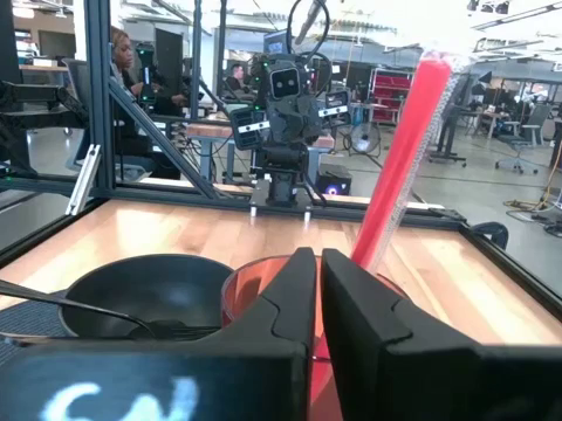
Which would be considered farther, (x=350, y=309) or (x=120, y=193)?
(x=120, y=193)

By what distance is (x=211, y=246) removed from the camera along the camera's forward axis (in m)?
0.596

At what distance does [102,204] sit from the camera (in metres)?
0.724

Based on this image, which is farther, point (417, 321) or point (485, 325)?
point (485, 325)

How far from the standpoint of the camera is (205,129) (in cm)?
176.8

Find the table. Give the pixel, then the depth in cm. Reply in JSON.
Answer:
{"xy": [468, 275], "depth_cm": 58.2}

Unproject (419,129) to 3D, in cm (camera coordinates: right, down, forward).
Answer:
(2.8, -1.7, 7.8)

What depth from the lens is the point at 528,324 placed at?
468mm

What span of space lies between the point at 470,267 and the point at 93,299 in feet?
1.783

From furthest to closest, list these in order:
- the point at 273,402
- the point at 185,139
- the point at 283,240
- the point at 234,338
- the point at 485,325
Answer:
the point at 185,139 → the point at 283,240 → the point at 485,325 → the point at 234,338 → the point at 273,402

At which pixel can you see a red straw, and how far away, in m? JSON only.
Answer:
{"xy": [404, 152], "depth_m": 0.081}

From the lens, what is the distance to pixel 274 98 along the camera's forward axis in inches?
22.22

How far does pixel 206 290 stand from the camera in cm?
37.8

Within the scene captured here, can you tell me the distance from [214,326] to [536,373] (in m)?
0.355

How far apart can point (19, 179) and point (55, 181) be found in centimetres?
7.1

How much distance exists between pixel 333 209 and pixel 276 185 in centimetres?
12.3

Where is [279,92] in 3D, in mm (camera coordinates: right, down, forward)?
(-3, -177, 569)

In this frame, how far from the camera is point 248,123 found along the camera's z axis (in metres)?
0.580

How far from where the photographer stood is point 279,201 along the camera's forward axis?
2.477 ft
